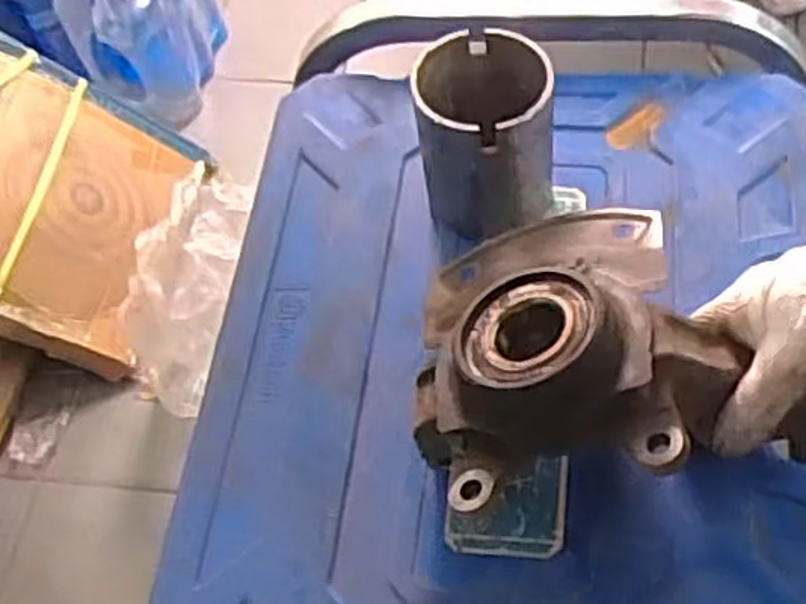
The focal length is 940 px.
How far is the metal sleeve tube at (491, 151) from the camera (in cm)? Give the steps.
Edge pixels: (479, 30), (479, 244)
True size ≈ 14.0 cm
Size in the image = 244 - 30 = 214 px
Depth = focal length * true size / size in the image = 940 * 14.0 / 214 = 61.5 cm
